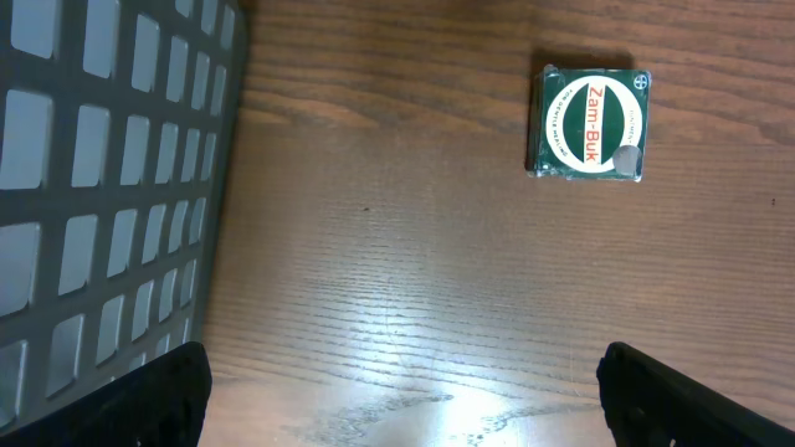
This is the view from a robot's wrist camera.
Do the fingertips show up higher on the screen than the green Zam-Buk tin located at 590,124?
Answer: No
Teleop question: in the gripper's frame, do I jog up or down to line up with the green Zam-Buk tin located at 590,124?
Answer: Up
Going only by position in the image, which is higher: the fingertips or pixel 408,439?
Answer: The fingertips
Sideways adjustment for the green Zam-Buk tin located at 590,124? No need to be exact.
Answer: Right by 11cm
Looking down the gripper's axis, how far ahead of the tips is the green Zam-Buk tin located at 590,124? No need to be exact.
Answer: 16cm
